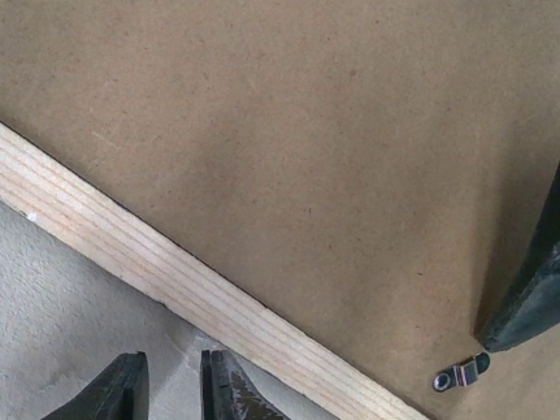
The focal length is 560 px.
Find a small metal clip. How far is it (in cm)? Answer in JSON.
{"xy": [459, 376], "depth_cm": 18.1}
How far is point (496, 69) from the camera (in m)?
0.166
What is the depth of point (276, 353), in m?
0.157
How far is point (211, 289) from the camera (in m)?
0.150
